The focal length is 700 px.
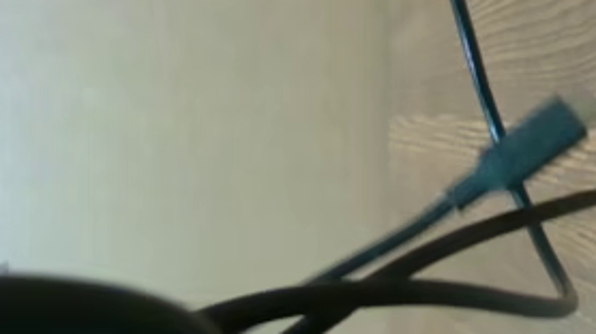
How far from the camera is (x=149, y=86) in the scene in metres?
0.823

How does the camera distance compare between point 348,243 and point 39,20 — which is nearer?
point 39,20

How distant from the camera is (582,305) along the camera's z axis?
339 mm

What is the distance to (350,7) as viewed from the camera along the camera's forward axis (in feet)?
2.776

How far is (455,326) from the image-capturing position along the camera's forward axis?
56.6cm

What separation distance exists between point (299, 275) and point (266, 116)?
19.5cm

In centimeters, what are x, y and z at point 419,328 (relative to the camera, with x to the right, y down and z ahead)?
(12.5, 16.7, 70.0)

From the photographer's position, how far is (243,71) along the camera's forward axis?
2.740ft

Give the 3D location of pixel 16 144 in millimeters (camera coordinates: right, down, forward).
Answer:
(-297, -23, 806)

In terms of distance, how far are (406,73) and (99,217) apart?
378mm

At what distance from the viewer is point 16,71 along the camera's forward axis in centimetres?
80.3

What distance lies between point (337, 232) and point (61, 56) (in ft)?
1.196

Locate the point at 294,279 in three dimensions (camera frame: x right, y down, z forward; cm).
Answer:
(-0.1, 13.8, 85.6)

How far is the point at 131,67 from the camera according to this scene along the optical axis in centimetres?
82.0

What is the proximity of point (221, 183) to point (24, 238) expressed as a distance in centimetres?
21.7

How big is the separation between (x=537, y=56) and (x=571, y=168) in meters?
0.081

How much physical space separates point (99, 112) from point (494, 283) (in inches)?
20.26

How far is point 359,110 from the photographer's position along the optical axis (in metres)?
0.852

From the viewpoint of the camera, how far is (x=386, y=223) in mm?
854
